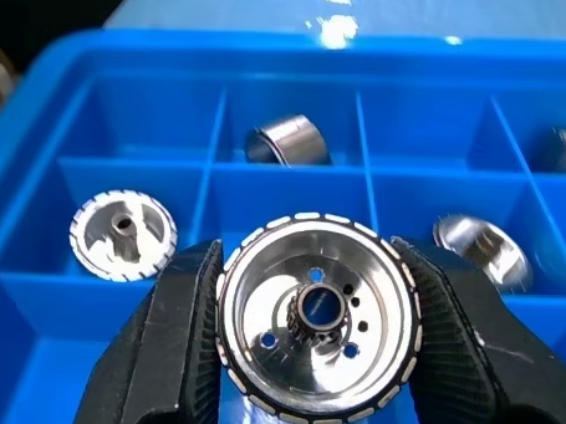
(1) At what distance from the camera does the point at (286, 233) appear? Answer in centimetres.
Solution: Roughly 8.8 cm.
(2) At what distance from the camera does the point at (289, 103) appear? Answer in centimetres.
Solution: Roughly 19.4 cm.
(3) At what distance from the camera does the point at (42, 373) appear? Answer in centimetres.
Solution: Roughly 14.0 cm.
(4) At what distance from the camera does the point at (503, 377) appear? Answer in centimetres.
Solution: Roughly 6.3 cm.
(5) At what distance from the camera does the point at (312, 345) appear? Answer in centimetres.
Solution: Roughly 8.2 cm.
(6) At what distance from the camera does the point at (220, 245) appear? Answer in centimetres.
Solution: Roughly 10.0 cm.
